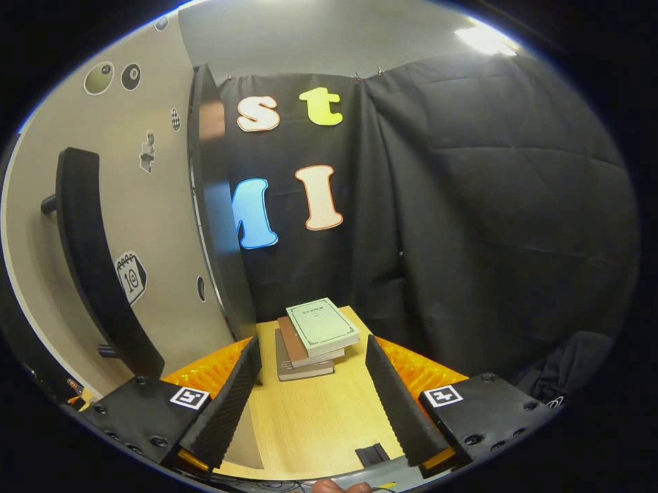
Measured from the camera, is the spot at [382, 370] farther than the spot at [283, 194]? no
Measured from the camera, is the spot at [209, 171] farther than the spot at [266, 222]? no
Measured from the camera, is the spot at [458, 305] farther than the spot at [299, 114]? no
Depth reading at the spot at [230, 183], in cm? 73.9 cm
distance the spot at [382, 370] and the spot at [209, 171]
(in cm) 45.6 cm
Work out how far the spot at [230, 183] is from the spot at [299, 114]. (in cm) 48.0 cm
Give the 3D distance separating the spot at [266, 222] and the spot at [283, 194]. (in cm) 14.5 cm
